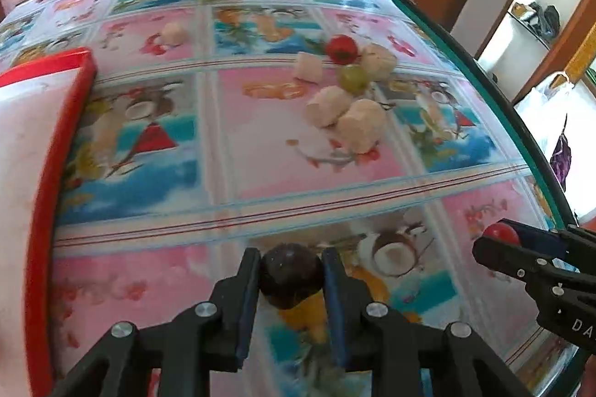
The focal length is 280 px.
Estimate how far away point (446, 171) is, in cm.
20.4
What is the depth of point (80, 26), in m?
0.24
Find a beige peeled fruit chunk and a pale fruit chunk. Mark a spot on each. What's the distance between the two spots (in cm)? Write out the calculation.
Beige peeled fruit chunk: at (330, 103), depth ≈ 19.0 cm
Pale fruit chunk: at (310, 66), depth ≈ 21.3 cm
Difference across the image ≈ 4.0 cm
Depth difference = 21.3 - 19.0 = 2.3 cm
Total distance = √(difference across the image² + depth difference²) = √(4.0² + 2.3²) = 4.6 cm
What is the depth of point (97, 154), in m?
0.16
